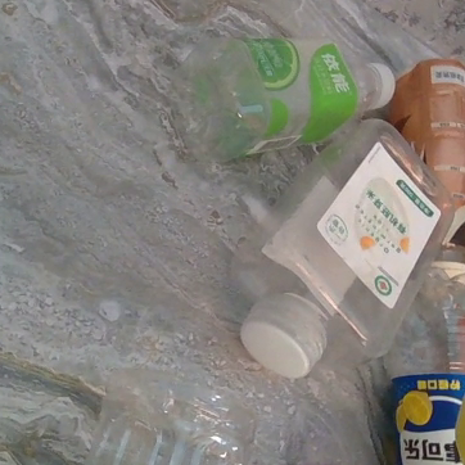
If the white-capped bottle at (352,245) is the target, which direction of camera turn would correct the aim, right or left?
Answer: right
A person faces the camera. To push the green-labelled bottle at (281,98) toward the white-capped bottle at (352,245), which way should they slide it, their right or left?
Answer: left
